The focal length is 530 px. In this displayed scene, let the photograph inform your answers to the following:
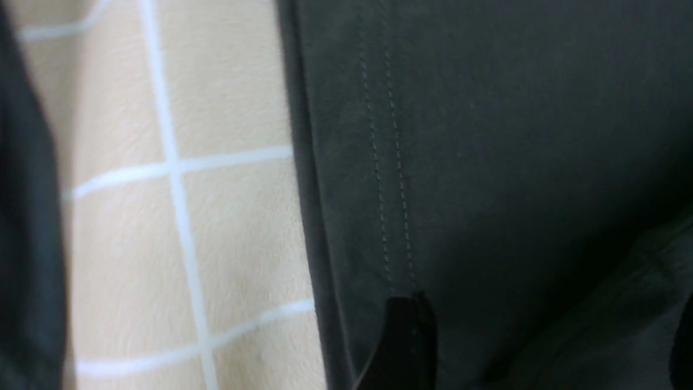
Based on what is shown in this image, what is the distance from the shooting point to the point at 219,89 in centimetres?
12.3

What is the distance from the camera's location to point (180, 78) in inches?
4.79

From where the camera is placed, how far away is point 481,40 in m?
0.129

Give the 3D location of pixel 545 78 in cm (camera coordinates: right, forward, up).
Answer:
(4.9, 13.3, 2.9)

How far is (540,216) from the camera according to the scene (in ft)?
0.438

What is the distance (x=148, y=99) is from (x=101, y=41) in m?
0.016

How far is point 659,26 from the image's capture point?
5.35 inches

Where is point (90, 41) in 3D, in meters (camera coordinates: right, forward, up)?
(-0.056, 0.120, 0.034)

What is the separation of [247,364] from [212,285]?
2.0cm

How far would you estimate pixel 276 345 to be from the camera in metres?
0.125

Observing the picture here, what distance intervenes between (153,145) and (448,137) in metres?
0.068

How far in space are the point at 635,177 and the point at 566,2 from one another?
47 mm

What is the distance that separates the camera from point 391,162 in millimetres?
127

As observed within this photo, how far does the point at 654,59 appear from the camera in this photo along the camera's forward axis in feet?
0.446

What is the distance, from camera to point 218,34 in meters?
0.123

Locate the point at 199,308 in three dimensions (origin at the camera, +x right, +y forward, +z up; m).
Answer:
(-0.033, 0.119, -0.025)

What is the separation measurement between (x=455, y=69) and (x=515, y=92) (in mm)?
17

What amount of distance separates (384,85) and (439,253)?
4.3cm
